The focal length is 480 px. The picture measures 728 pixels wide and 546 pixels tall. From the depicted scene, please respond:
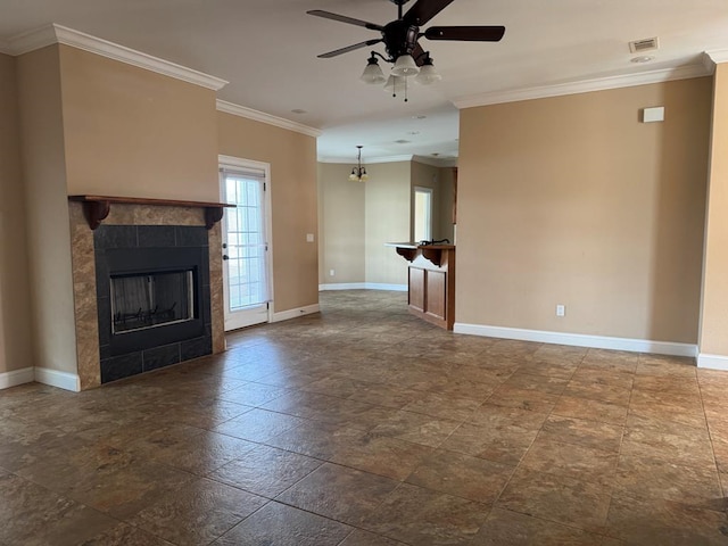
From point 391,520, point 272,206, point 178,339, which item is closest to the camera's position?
point 391,520

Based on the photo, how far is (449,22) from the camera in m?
3.42

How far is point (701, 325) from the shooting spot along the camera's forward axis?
14.2ft

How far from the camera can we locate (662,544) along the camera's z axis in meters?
1.89

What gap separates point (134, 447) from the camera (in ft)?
9.02

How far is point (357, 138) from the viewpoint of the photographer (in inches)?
308

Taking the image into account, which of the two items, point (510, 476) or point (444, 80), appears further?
point (444, 80)

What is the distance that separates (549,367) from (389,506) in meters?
2.69

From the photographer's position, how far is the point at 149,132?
4.21 meters

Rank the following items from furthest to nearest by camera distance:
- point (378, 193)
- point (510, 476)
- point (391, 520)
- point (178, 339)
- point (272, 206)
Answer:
point (378, 193), point (272, 206), point (178, 339), point (510, 476), point (391, 520)

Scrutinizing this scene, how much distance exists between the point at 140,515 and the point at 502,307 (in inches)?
171

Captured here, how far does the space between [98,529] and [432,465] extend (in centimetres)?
157

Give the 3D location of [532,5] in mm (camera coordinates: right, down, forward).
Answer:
(1120, -1777, 3154)

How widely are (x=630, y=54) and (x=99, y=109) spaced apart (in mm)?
4449

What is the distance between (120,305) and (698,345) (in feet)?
17.1

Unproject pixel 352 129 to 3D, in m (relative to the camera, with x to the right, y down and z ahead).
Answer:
(-0.18, -2.15, 7.10)

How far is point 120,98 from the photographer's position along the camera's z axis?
3.97 m

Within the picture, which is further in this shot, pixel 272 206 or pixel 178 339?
pixel 272 206

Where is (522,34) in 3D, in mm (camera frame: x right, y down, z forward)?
(1215, -1825, 3643)

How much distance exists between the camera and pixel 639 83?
4.66m

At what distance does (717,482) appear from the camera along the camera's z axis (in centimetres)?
234

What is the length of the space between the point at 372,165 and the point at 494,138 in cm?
494

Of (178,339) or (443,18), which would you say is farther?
(178,339)
